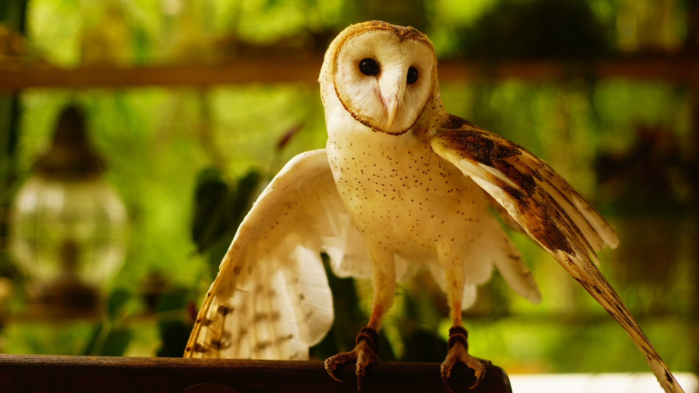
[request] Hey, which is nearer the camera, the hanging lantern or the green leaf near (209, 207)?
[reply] the green leaf
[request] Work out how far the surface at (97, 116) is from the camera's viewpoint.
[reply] 160 cm
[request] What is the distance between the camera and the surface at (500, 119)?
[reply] 121 cm
